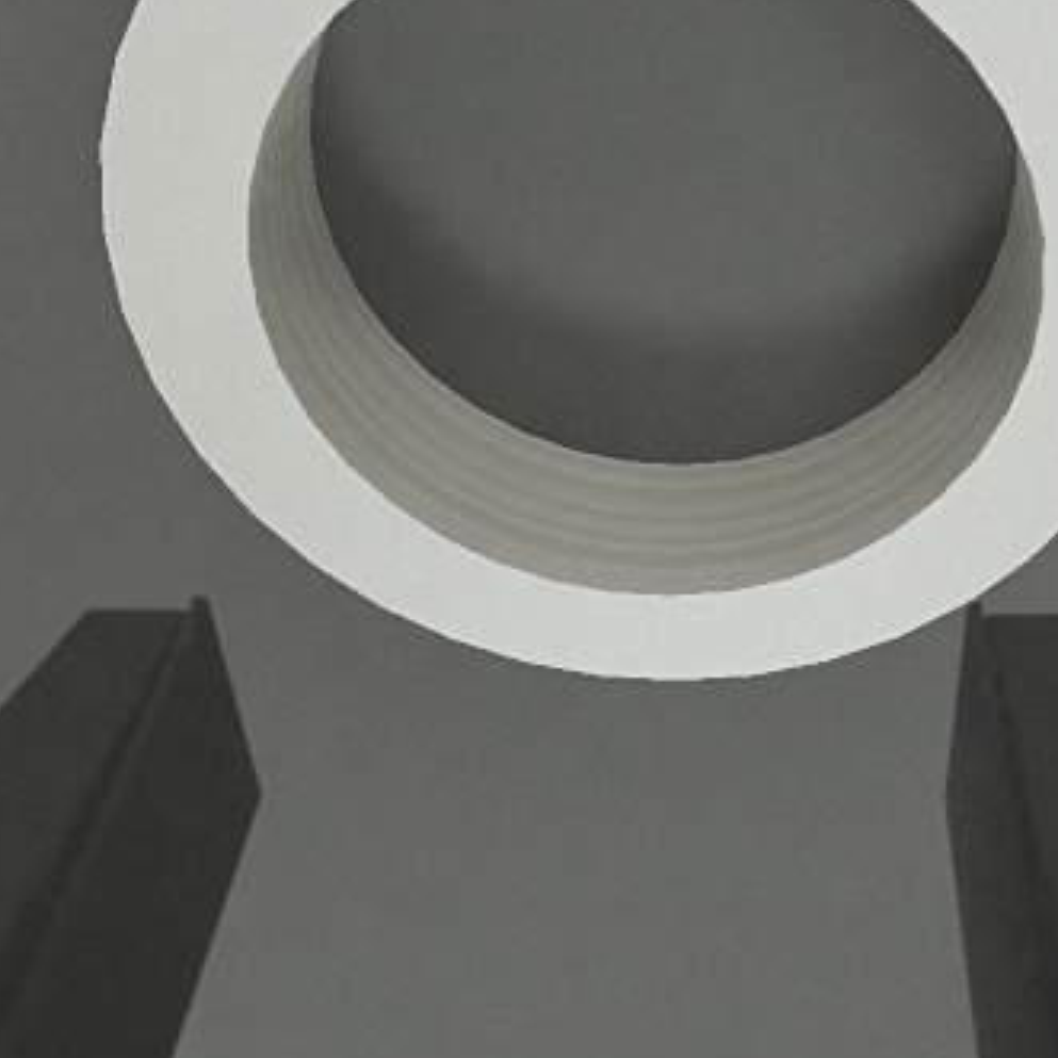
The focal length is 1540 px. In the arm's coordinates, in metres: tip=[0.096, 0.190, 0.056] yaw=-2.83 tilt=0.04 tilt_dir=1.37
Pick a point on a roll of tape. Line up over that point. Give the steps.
Roll of tape: pixel (612, 529)
Going straight down, the gripper lands at: (674, 132)
Gap right in the picture ≈ -0.008 m
Gap up in the picture ≈ -0.044 m
Picture right, in the arm's axes = (cos(yaw), sin(yaw)) = (cos(-2.83), sin(-2.83)) = (-0.952, -0.307)
Picture up, in the arm's axes = (-sin(yaw), cos(yaw)) = (0.307, -0.952)
Move = gap right × picture right + gap up × picture up = -0.008 × (-0.952, -0.307) + (-0.044) × (0.307, -0.952) = (-0.006, 0.044) m
Goal = tip + move = (0.096, 0.190) + (-0.006, 0.044) = (0.090, 0.234) m
Length of the move = √((-0.006)² + 0.044²) = 0.044 m
Lined up before the move (within 0.02 m)? 0.044 ≥ 0.02, so no
